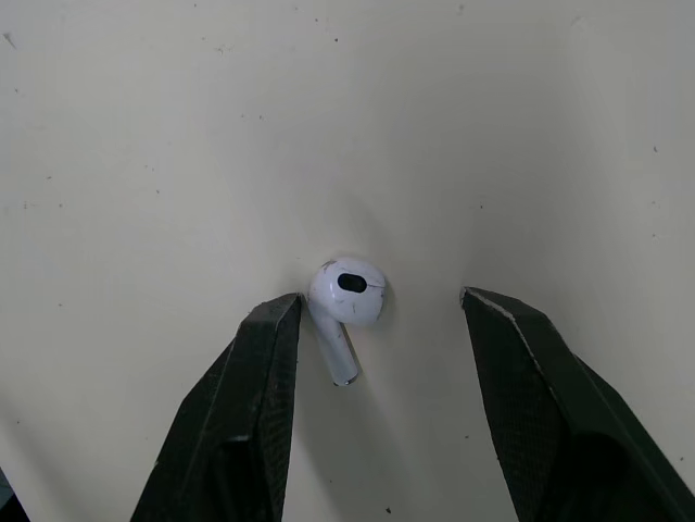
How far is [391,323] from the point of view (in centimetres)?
10.4

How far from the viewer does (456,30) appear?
92mm

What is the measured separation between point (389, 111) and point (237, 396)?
6.8cm

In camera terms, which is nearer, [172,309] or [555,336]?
[555,336]

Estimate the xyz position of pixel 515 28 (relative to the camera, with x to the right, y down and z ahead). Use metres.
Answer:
(0.036, -0.051, 0.092)

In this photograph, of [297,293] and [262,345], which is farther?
[297,293]

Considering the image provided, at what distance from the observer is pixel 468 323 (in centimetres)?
10.1

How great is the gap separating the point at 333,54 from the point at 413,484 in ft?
0.356

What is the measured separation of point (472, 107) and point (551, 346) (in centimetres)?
5.5

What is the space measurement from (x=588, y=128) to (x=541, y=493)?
0.254 feet

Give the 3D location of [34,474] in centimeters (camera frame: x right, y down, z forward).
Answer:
(-8.8, 5.9, 11.5)

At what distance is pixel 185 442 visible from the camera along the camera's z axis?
2.41 inches

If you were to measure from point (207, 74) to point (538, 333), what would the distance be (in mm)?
88

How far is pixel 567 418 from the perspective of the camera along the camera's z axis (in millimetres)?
60

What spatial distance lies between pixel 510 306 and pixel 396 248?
0.029 meters

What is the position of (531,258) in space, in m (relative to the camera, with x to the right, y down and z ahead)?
(0.044, -0.001, 0.101)

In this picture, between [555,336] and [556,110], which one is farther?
[556,110]

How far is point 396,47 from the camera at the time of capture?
93mm

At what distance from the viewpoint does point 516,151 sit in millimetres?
97

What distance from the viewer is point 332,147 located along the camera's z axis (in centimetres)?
9.7

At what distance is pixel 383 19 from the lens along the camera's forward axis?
0.300 ft
